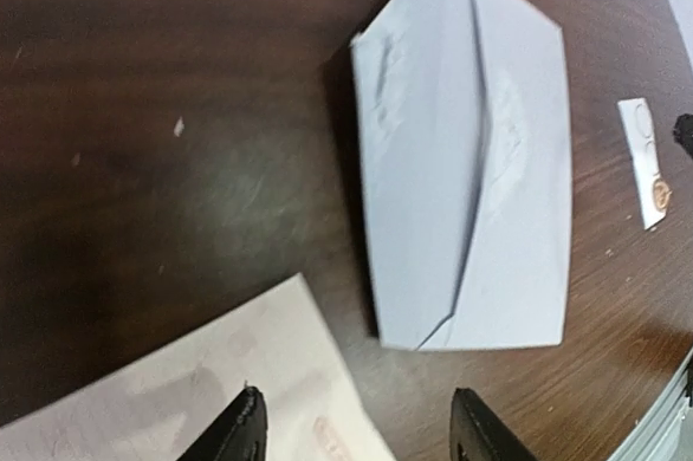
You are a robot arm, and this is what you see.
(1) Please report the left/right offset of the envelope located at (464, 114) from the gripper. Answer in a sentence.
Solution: The left/right displacement of the envelope located at (464, 114) relative to the tool tip is 2.1in to the right.
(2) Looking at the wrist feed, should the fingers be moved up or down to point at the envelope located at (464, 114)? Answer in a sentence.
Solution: Aiming the end effector at the envelope located at (464, 114) requires, in the camera image, a move up.
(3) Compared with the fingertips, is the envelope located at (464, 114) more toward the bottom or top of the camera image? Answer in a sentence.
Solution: The envelope located at (464, 114) is closer to the top edge than the fingertips.
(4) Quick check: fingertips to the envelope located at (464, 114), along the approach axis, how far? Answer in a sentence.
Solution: The forward distance from the fingertips along the gripper's pointing direction to the envelope located at (464, 114) is 5.1in.
